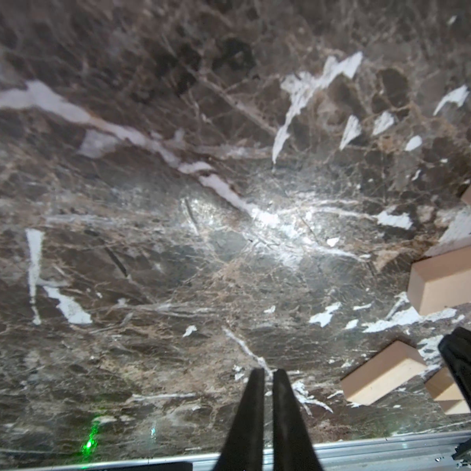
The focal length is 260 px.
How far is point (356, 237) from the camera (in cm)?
13.0
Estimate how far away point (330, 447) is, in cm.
31.1
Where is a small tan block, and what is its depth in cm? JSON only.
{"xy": [398, 362], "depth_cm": 18.4}
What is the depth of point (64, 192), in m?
0.095
